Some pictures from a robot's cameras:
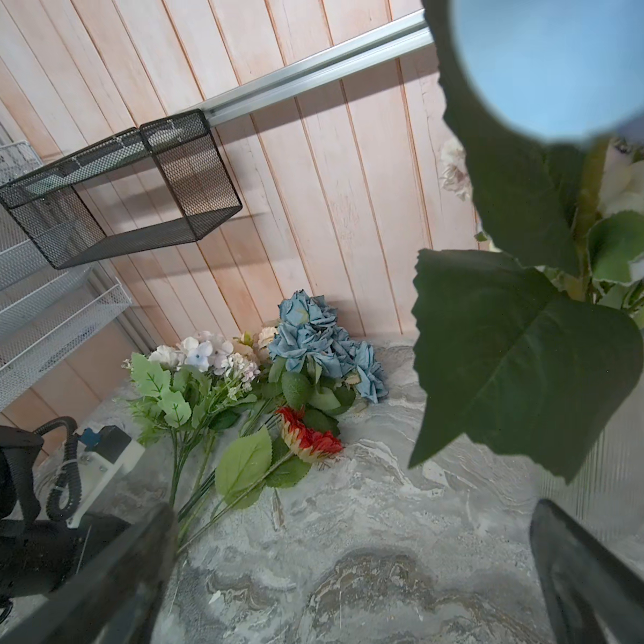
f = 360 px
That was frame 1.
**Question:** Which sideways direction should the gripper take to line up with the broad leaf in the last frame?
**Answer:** Right.

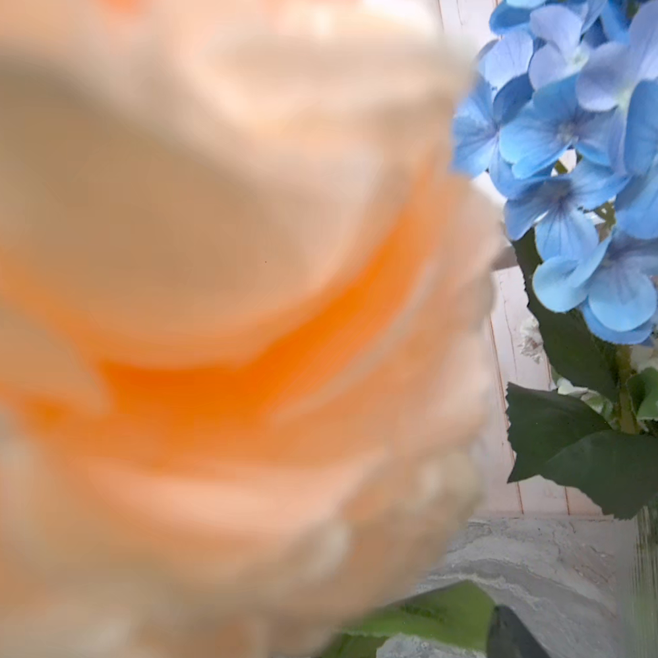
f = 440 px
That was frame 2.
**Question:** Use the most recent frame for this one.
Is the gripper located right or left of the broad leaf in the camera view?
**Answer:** Left.

